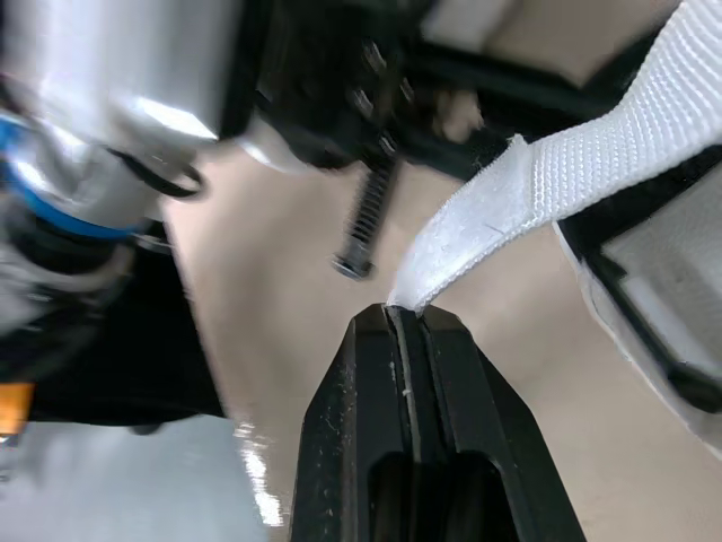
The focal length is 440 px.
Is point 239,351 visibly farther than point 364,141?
Yes

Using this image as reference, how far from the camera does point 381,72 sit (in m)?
0.10

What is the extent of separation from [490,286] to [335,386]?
0.332ft

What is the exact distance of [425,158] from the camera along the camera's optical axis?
0.12 m

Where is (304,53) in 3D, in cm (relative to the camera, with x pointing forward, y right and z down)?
(9.0, -1.2, -4.5)

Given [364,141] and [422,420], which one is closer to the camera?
[422,420]

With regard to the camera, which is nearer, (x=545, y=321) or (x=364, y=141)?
(x=364, y=141)

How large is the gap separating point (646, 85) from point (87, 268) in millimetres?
247

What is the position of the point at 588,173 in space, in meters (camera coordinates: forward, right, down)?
(0.071, 0.036, -0.016)

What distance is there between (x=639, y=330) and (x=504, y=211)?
6.9 cm

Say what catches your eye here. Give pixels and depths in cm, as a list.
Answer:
- white webbing strap (587,169): 7.1 cm

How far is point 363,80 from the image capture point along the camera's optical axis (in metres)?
0.10

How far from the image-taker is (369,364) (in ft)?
0.22

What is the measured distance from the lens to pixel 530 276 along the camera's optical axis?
147 mm

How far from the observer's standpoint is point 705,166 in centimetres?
10.9

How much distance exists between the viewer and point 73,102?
3.46 inches

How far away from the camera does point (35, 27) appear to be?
0.08 meters

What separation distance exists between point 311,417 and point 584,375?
0.10 metres
